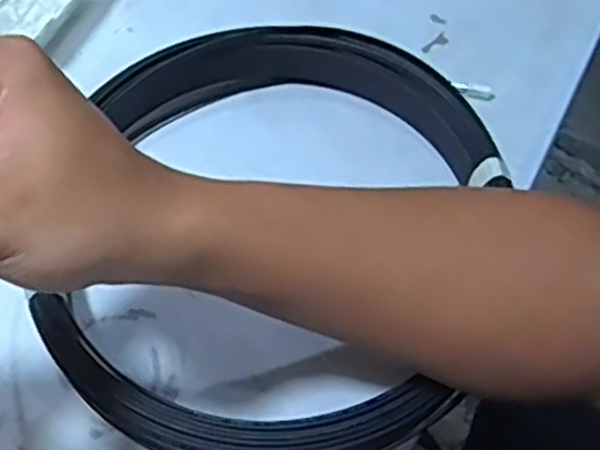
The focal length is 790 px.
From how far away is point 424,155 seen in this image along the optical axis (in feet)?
1.704

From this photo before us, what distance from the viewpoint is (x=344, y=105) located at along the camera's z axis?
53.7cm

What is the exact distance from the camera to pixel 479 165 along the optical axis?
0.467 meters

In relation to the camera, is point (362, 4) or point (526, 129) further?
point (362, 4)

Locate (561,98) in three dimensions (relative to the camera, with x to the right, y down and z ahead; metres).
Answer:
(0.172, -0.083, 0.532)

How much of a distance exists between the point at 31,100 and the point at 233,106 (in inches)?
11.39

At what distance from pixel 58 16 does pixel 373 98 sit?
22.6cm

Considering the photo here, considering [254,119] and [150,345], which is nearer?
[150,345]

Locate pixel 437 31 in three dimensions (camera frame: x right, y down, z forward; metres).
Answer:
(0.097, -0.136, 0.569)

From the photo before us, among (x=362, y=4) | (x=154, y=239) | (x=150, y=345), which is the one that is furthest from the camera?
(x=362, y=4)

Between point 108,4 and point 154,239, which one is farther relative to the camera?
point 108,4

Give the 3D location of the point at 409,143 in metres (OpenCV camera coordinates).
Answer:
(0.071, -0.053, 0.524)

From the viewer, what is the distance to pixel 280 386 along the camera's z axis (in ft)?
1.467

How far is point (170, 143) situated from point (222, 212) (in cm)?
26.0

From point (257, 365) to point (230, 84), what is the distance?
0.637 feet

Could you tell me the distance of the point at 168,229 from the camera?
0.935ft

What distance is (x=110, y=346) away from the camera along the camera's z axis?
1.470ft

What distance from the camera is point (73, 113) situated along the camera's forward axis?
0.896 feet

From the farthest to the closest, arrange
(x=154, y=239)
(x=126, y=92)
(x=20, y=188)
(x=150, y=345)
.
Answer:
(x=126, y=92)
(x=150, y=345)
(x=154, y=239)
(x=20, y=188)

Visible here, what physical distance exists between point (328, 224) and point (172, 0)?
1.066 feet

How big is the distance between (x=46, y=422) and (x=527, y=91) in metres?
0.368

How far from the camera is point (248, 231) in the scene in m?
0.302

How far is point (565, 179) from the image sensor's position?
1362mm
